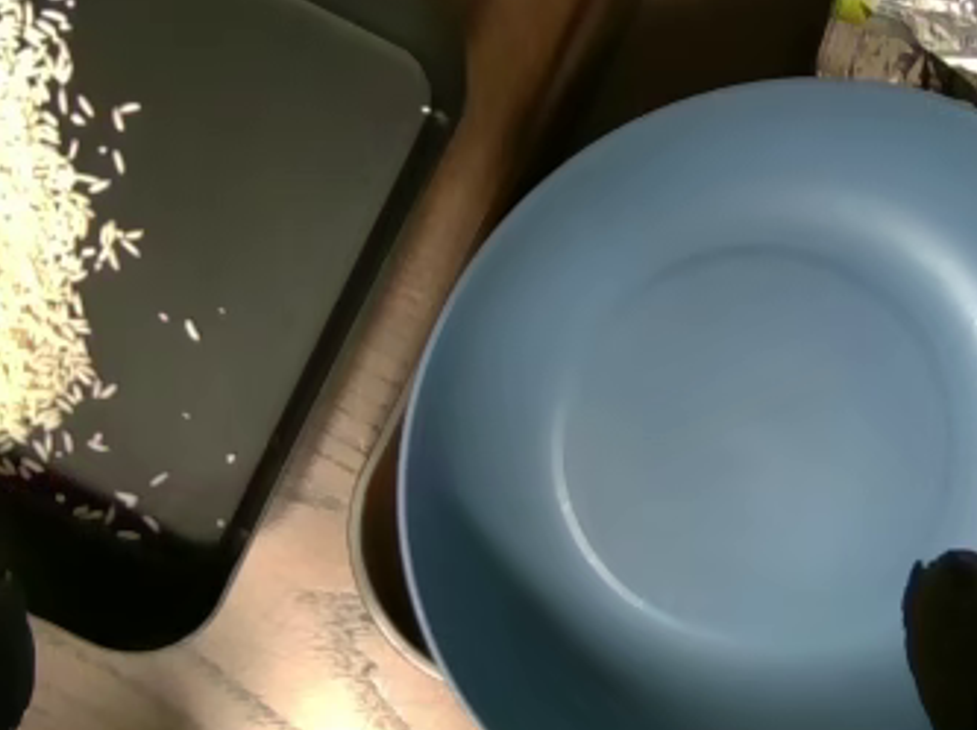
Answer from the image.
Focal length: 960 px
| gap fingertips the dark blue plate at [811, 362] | 0.21 m |
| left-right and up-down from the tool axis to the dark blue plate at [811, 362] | 0.10 m to the right and 0.07 m down |
